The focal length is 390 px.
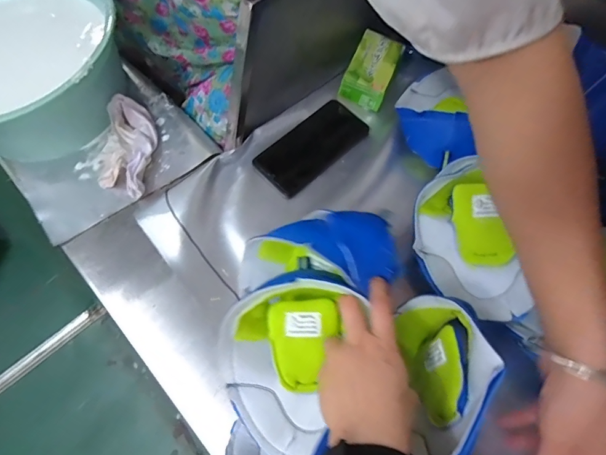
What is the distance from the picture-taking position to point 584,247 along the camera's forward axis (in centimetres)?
26.8

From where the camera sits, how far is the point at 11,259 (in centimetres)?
55.3

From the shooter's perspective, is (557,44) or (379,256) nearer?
(557,44)

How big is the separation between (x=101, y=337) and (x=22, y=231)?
0.708ft

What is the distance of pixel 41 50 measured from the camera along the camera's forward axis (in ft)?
1.954

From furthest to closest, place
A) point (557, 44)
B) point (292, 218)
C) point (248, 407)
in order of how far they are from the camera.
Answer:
point (292, 218), point (248, 407), point (557, 44)

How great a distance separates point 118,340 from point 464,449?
0.398 m

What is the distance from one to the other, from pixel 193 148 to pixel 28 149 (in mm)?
235

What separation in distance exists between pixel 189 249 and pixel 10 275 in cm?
26.6

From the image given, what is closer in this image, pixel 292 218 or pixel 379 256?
pixel 379 256

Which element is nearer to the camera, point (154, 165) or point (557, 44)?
point (557, 44)

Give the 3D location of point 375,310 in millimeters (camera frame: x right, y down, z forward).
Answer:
(64, 73, 340)

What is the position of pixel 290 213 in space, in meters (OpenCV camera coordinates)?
(-0.017, -0.018, 0.541)

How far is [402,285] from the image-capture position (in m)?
0.479

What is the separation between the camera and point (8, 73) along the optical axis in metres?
0.580

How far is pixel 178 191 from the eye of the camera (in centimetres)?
53.2

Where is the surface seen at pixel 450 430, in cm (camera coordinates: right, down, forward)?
(12.9, 17.7, 33.4)

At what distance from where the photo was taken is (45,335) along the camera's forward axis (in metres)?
0.514

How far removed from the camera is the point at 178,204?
20.54 inches

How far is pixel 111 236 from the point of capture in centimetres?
53.9

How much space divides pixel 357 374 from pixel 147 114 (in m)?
0.499

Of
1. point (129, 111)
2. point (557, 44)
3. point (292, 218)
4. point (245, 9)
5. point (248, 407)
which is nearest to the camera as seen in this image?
point (557, 44)

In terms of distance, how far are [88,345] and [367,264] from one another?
1.183 ft
